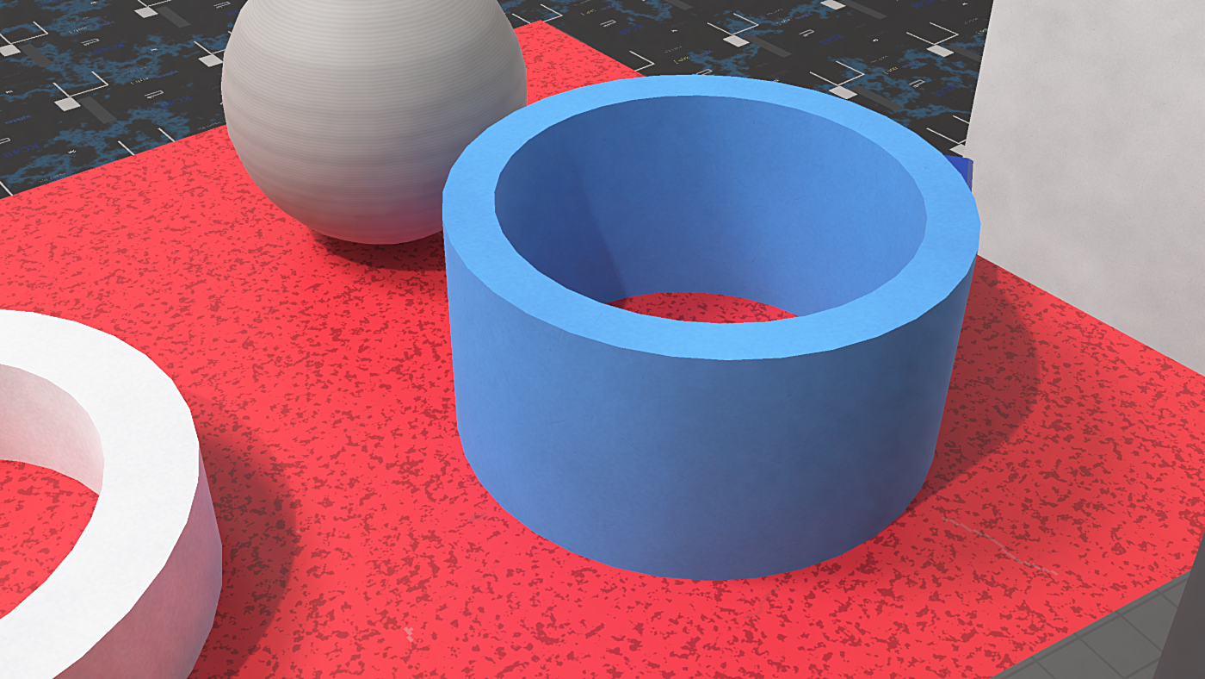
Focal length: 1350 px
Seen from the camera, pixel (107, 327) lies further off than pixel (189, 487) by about 7.3 cm.
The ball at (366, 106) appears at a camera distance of 26.8 cm.
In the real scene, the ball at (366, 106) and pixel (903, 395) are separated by 12.0 cm, point to point.
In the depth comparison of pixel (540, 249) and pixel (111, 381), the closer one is pixel (111, 381).
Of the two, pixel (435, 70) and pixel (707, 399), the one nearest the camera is pixel (707, 399).
